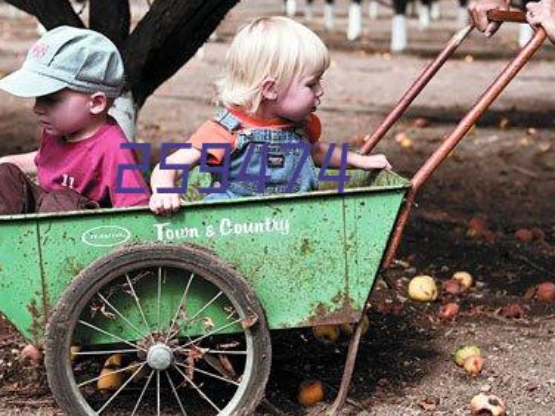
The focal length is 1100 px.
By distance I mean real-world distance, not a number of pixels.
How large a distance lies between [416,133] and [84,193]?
25.5 ft

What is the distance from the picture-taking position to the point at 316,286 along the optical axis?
146 inches

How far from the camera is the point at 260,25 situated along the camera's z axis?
148 inches

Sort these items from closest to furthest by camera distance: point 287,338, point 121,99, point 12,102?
point 287,338 → point 121,99 → point 12,102

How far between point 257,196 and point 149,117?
9.23 metres

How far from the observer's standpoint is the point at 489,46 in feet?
92.4

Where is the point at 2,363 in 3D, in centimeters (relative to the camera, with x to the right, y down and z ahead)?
(-119, 67, 474)

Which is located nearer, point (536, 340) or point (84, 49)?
point (84, 49)

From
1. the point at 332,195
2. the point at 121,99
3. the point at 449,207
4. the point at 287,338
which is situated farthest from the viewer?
the point at 449,207

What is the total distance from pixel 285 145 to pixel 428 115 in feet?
31.6

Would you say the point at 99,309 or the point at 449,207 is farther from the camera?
the point at 449,207

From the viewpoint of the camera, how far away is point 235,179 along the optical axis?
390 centimetres

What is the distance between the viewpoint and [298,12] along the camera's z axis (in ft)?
163

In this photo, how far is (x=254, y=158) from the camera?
3.88m

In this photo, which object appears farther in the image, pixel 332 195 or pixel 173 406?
pixel 173 406

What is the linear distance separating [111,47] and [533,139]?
761 centimetres

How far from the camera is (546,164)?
9791 mm

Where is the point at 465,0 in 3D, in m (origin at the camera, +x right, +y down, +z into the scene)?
(5.80, -6.39, 33.78)

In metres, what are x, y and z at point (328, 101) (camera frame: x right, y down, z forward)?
(0.69, -1.46, 14.92)

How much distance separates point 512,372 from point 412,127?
748 cm

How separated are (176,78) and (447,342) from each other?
1318 centimetres

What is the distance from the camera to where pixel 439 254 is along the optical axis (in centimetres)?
654

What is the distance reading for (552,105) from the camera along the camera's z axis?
14323mm
